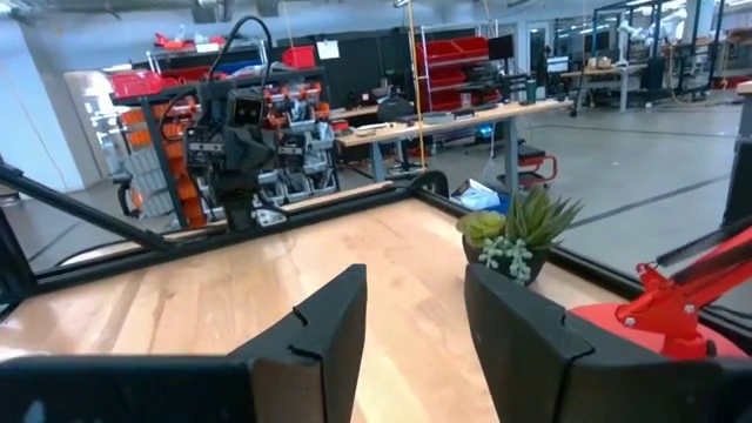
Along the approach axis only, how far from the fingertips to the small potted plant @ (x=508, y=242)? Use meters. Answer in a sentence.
To be level with the small potted plant @ (x=508, y=242), the gripper must still advance 0.279 m.
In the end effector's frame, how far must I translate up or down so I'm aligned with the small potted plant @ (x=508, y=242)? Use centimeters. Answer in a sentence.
The gripper's vertical error to the small potted plant @ (x=508, y=242), expressed in its own frame, is 11.8 cm down.
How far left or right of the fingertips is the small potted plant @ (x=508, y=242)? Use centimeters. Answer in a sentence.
The sideways correction needed to align the end effector with the small potted plant @ (x=508, y=242) is 13.0 cm right.
